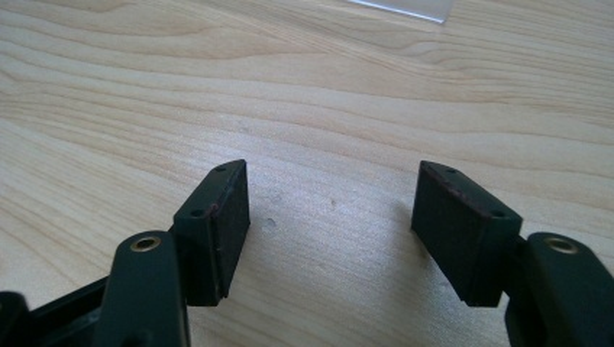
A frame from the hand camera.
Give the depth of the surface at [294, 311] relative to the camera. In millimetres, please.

It's 102 millimetres away.

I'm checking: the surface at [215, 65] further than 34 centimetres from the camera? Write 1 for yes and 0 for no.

0

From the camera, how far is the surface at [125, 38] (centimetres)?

The depth is 16.5 centimetres.

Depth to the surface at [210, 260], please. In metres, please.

0.068 metres or so.

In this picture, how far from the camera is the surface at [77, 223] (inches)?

4.6 inches from the camera.

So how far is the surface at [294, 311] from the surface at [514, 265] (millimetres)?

My estimate is 65 millimetres.

